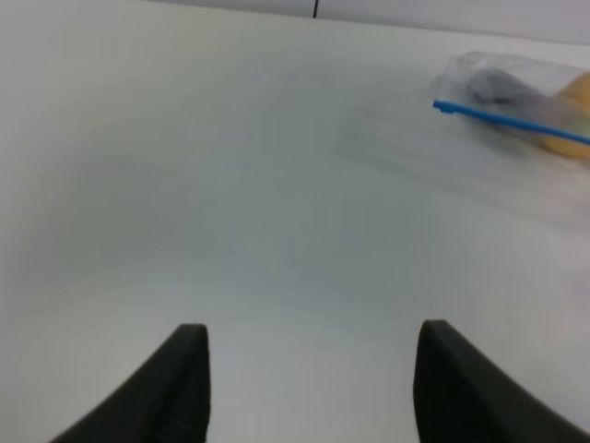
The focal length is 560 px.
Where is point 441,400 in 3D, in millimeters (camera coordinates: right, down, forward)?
(26, 33, 105)

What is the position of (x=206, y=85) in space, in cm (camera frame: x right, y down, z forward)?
(-9.5, -14.2, 57.4)

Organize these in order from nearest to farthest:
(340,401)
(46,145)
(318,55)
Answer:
1. (340,401)
2. (46,145)
3. (318,55)

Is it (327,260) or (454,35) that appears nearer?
(327,260)

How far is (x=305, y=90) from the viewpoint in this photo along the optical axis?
1.932 ft

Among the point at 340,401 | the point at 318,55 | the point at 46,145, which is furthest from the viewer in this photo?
the point at 318,55

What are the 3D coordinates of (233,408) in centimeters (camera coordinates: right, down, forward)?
(-4.5, 12.4, 37.9)

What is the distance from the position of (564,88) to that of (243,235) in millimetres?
377

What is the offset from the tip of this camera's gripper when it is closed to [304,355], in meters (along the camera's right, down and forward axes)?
(0.000, 0.065, 0.283)

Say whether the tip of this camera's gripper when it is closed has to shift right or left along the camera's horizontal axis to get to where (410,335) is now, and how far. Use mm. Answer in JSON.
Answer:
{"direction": "right", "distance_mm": 81}

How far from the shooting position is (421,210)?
50.6 centimetres

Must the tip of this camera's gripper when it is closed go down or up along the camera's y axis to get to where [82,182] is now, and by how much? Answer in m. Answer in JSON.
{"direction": "up", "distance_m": 0.065}

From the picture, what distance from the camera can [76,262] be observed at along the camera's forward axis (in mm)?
427

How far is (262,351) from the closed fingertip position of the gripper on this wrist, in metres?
0.289

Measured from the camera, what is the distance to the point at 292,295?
435 millimetres

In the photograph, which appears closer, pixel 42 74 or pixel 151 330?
pixel 151 330

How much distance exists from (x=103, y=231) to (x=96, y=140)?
0.102 meters

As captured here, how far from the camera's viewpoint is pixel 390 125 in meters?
0.571

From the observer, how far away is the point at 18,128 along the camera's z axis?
1.642 ft

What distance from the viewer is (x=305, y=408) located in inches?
15.15

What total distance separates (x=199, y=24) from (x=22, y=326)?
1.297ft

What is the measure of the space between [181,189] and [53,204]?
0.331 ft

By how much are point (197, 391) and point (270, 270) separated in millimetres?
337

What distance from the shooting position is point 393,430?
15.03 inches

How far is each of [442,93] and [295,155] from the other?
195 millimetres

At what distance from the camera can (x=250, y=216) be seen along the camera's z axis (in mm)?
475
